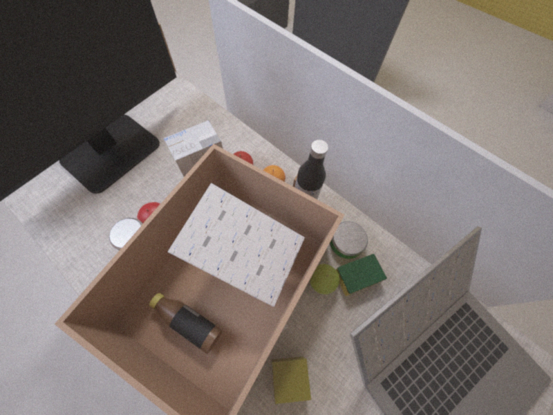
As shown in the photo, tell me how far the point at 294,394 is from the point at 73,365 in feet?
4.15

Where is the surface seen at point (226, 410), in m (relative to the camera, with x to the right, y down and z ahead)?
(-0.092, 0.373, 0.504)

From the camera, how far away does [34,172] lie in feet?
2.01

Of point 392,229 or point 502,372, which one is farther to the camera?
point 392,229

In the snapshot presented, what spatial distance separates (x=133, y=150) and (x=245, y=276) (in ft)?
1.64

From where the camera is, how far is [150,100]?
2.732ft

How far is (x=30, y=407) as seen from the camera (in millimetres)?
1162

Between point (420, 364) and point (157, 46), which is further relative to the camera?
point (157, 46)

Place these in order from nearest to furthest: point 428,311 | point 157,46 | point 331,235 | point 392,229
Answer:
point 331,235 < point 428,311 < point 157,46 < point 392,229

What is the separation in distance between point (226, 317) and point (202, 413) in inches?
7.15

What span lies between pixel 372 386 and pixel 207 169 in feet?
1.78

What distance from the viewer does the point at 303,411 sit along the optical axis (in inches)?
20.49

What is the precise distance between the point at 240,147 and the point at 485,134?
1931 mm

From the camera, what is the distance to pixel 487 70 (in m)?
2.16

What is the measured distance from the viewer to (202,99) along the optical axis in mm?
843

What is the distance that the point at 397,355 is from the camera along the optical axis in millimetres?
550

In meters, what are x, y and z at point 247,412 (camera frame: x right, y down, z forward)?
(-0.054, 0.386, 0.517)

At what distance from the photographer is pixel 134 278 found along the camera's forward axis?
0.54 m

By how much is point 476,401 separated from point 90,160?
102.4 centimetres

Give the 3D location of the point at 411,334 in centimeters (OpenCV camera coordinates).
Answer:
(26.6, 25.0, 54.1)

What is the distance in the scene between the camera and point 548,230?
0.61 meters

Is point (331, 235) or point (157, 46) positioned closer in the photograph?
point (331, 235)

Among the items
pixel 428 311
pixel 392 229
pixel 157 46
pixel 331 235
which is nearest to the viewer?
pixel 331 235
